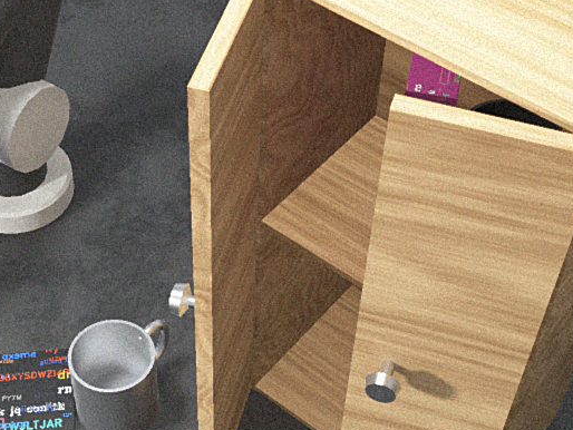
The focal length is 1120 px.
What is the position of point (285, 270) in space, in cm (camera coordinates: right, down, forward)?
(-0.1, 5.2, 105.7)

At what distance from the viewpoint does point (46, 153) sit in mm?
1231

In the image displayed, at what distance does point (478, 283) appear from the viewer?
768 mm

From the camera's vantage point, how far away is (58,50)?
1490 millimetres

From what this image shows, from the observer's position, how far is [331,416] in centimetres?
112.7

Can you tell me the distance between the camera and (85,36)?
1.512m

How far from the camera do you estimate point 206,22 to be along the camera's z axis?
154.0 cm

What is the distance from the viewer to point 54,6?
1.155m

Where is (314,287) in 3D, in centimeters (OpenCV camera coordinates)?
(2.9, 7.5, 114.7)

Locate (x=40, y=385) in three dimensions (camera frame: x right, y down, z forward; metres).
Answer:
(-0.250, 0.174, 1.132)

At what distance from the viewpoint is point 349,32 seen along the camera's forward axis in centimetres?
91.1

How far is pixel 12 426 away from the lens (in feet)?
3.608
